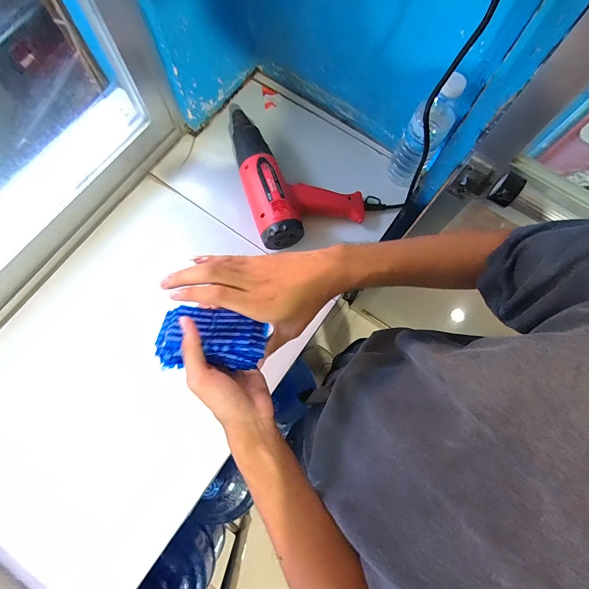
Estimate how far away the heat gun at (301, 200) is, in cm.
60.8
